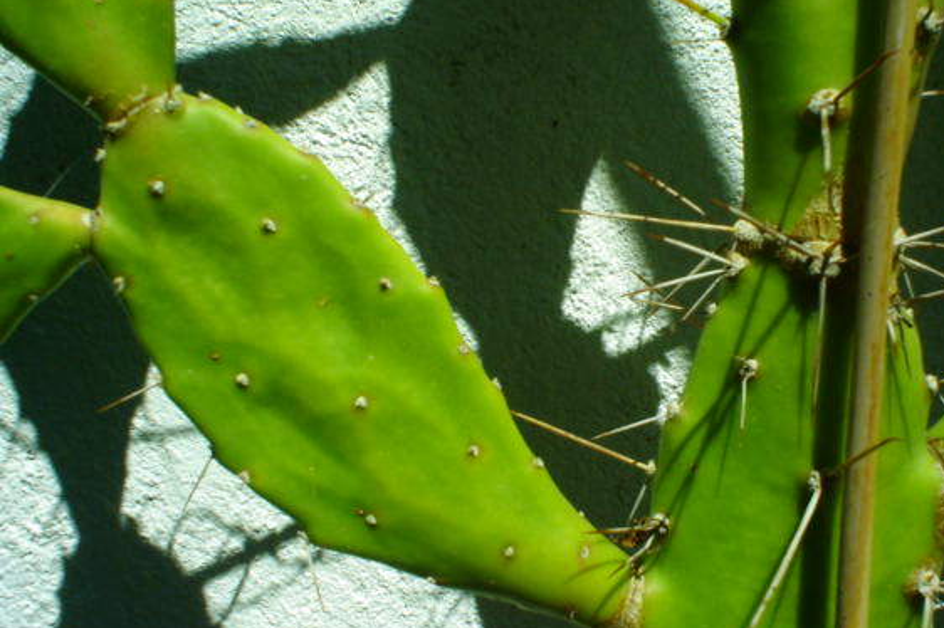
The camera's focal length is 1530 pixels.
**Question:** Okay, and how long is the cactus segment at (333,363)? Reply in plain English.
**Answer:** A ruler laid along the cactus segment at (333,363) would read about 20.0 centimeters.

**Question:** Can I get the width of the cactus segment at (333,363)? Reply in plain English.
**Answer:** To fit around the cactus segment at (333,363), the fingers should spread 8.1 centimeters.

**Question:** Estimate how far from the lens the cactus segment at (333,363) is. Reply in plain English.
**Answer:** Along the camera's viewing axis, the cactus segment at (333,363) is 46.0 centimeters out.

